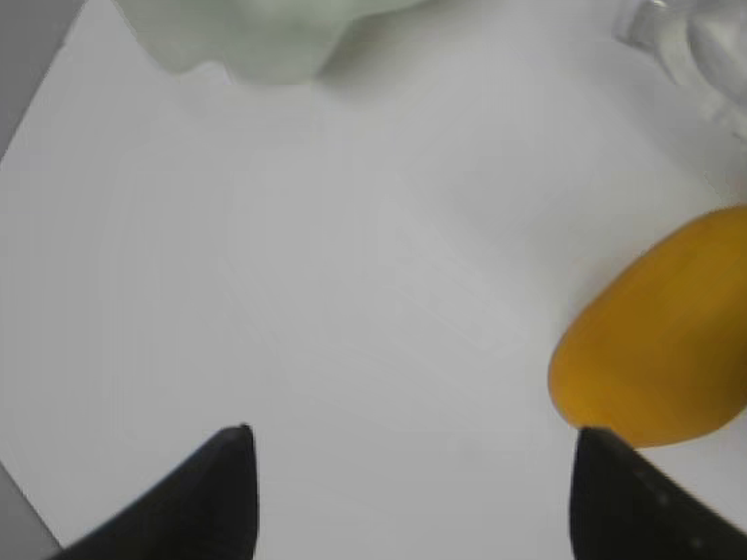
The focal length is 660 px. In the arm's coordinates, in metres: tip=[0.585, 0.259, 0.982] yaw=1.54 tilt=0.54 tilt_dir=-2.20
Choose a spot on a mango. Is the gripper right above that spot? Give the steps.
Mango: at (669, 354)
Spot straight below the gripper: (585, 354)
Gap right in the image ≈ 0.031 m
Gap up in the image ≈ 0.003 m
Image right, in the arm's axes = (cos(yaw), sin(yaw)) = (cos(1.54), sin(1.54)) = (0.031, 1.000)
Image up, in the arm's axes = (-sin(yaw), cos(yaw)) = (-1.000, 0.031)
Move = gap right × image right + gap up × image up = 0.031 × (0.031, 1.000) + 0.003 × (-1.000, 0.031) = (-0.002, 0.031) m
Goal = tip + move = (0.585, 0.259) + (-0.002, 0.031) = (0.583, 0.290) m
Length of the move = √((-0.002)² + 0.031²) = 0.031 m
Lined up (within 0.02 m)? 0.031 ≥ 0.02, so no
